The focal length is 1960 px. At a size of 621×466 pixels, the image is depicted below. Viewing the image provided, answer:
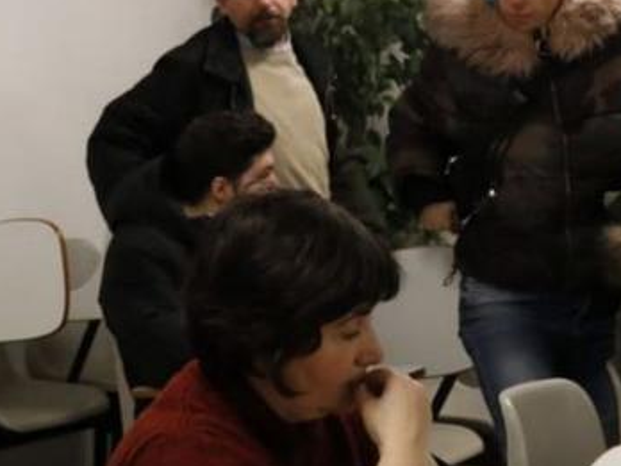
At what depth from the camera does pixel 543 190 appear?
13.6 feet

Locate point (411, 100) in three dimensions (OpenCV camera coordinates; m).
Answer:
(0.22, -0.29, 4.43)

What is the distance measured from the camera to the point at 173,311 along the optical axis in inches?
167

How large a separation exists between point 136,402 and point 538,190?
96 cm

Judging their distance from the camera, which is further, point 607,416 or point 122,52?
point 122,52

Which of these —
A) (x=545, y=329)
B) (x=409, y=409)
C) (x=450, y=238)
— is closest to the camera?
(x=409, y=409)

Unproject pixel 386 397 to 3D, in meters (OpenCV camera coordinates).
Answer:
(0.09, 0.19, 2.25)

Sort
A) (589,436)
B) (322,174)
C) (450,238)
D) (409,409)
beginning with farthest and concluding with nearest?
(450,238), (322,174), (589,436), (409,409)

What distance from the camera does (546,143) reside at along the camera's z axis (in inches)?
164

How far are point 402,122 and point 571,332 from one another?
67 centimetres

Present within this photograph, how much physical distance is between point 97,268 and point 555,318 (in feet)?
5.67

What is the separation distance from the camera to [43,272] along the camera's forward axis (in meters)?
5.03

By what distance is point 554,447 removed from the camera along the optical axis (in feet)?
11.0

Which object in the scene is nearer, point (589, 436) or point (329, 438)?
point (329, 438)

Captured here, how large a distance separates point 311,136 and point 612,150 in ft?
3.58

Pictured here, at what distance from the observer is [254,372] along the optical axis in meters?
2.21

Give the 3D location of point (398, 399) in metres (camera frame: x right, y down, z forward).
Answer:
(0.10, 0.19, 2.24)

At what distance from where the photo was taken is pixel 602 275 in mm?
3819

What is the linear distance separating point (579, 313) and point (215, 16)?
1999mm

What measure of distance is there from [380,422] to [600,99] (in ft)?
6.83

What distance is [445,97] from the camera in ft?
14.1

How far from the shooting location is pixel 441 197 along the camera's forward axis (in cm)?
435

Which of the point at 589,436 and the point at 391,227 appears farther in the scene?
the point at 391,227
